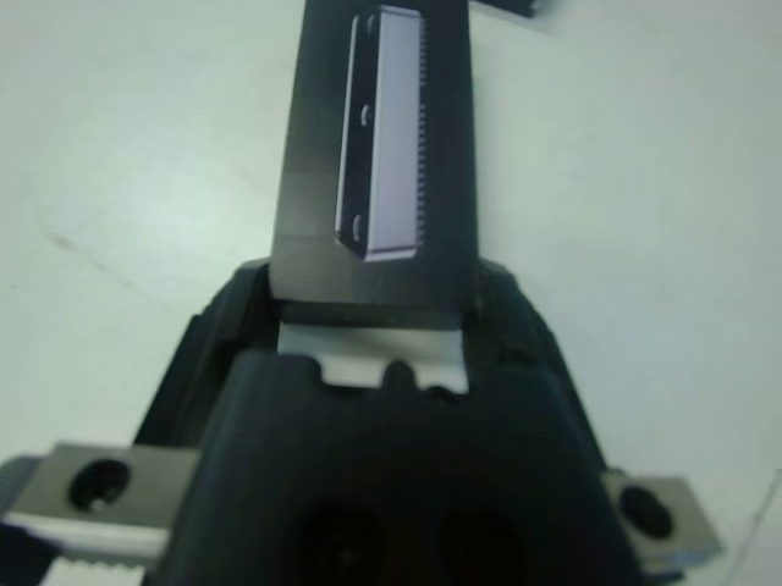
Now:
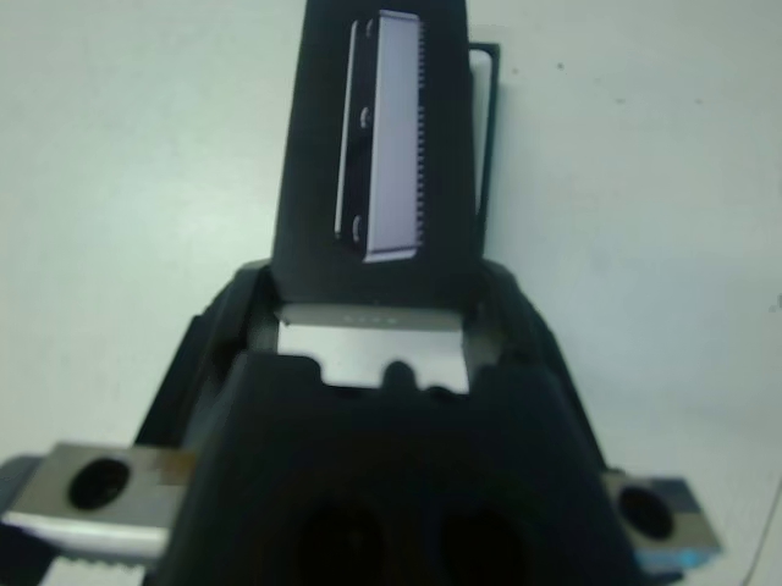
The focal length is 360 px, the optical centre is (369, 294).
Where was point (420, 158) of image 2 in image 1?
moved
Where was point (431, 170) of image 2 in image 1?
moved
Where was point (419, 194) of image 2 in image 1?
moved
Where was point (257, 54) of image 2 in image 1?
out of view
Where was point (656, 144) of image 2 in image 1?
out of view
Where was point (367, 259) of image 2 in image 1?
moved
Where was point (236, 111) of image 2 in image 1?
out of view
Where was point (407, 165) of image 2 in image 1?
moved
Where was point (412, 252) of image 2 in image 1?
moved
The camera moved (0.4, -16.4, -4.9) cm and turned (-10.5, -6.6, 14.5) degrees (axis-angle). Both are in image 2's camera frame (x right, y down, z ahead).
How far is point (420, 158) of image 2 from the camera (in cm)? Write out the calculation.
In image 1: it moved, so can't triangulate
Estimated depth ≈ 10.1 cm
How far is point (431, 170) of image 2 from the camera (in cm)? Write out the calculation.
In image 1: it moved, so can't triangulate
Estimated depth ≈ 10.0 cm
